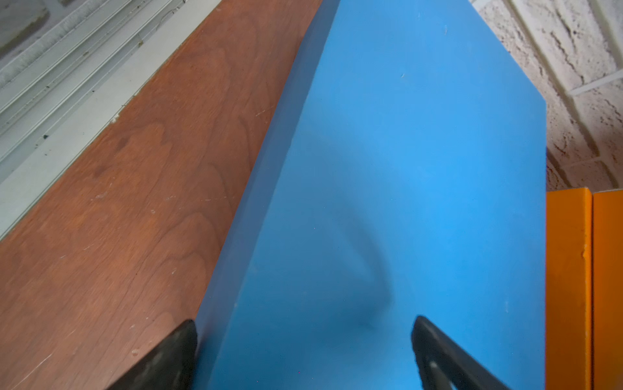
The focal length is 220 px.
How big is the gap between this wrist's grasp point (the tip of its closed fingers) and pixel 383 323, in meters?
0.04

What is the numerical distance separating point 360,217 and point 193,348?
0.09 meters

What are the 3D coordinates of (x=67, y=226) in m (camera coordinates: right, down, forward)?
(-0.166, 0.017, 0.150)

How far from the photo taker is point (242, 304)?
0.07 m

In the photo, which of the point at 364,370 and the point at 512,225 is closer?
the point at 364,370

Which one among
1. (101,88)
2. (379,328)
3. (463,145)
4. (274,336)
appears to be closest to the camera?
(274,336)

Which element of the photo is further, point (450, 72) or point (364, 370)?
point (450, 72)

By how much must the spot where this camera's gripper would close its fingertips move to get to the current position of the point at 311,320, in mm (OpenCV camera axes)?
(1, -8, -13)

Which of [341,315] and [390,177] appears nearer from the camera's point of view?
[341,315]

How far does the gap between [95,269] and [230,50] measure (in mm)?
207

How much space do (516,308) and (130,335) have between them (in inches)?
10.73

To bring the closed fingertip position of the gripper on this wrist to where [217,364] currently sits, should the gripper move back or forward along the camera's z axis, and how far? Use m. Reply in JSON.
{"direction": "back", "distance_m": 0.026}

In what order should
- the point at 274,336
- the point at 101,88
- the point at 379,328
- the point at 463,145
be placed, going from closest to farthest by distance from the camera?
the point at 274,336
the point at 379,328
the point at 463,145
the point at 101,88

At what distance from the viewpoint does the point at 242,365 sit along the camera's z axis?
71mm

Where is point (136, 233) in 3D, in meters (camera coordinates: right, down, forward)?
(-0.130, 0.024, 0.166)

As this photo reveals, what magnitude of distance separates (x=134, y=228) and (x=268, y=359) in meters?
0.15

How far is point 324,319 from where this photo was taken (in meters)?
0.09

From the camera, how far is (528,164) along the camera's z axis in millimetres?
183

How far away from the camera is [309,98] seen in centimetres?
9.8

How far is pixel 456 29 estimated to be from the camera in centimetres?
16.1

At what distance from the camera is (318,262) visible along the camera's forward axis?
88 millimetres

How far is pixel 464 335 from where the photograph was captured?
0.404 ft

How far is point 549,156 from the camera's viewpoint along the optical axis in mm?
370

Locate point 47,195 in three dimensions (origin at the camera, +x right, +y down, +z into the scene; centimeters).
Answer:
(-17.6, -0.3, 14.8)

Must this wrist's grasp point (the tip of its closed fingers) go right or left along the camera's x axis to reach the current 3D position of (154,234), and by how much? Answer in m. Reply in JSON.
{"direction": "left", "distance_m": 0.120}

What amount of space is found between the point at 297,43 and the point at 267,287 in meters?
0.26

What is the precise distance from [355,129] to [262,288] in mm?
79
